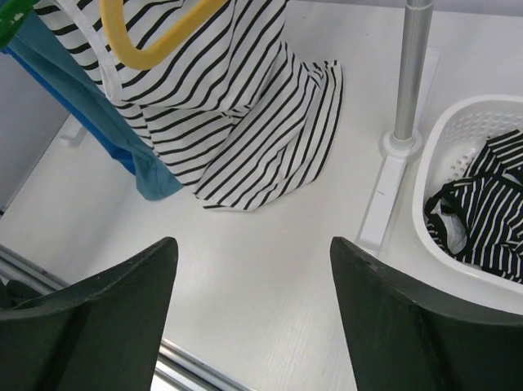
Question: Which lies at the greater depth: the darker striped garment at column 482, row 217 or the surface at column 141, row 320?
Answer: darker striped garment at column 482, row 217

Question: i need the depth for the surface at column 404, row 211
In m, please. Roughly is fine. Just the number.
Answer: 0.46

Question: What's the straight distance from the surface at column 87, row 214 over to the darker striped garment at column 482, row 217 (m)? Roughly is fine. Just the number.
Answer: 0.65

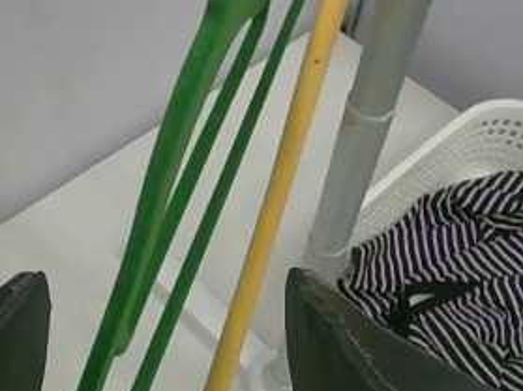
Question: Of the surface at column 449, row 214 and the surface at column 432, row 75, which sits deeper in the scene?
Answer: surface at column 432, row 75

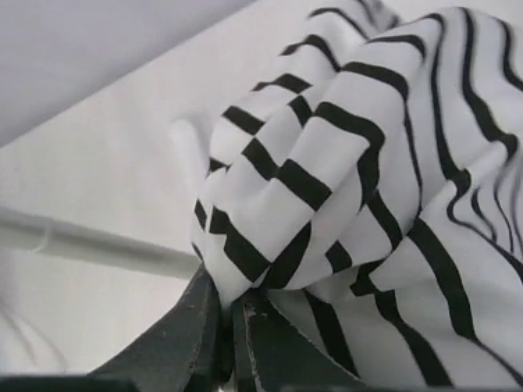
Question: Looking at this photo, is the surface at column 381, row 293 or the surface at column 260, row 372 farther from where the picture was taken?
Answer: surface at column 381, row 293

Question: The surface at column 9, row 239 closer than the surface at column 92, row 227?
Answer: yes

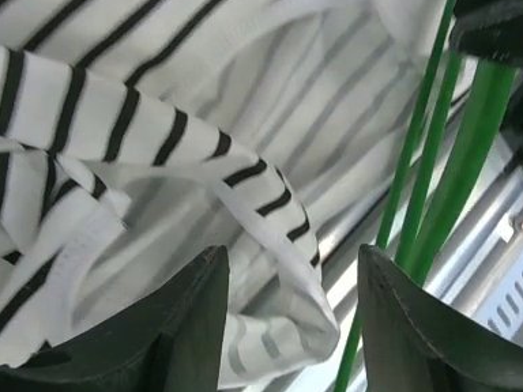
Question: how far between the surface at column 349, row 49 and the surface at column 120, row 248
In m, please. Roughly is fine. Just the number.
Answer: 0.16

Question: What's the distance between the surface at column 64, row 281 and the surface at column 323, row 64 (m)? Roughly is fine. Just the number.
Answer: 0.17

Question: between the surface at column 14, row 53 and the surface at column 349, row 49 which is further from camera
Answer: surface at column 349, row 49

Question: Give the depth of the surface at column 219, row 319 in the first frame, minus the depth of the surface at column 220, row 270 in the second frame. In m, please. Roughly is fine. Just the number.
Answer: -0.23

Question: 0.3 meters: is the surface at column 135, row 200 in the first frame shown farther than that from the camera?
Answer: yes

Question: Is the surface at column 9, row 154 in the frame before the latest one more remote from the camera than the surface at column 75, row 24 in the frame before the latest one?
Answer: yes

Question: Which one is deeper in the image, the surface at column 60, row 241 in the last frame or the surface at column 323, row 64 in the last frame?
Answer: surface at column 323, row 64 in the last frame

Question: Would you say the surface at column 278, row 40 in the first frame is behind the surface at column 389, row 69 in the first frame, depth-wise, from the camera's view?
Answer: no

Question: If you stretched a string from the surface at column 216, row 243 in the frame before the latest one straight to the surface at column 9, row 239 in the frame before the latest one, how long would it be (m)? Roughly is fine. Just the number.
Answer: 0.24

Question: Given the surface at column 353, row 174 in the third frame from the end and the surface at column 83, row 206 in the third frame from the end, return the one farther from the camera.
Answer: surface at column 83, row 206 in the third frame from the end

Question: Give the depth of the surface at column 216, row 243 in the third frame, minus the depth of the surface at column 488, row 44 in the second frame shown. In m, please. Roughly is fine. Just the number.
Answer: -0.74

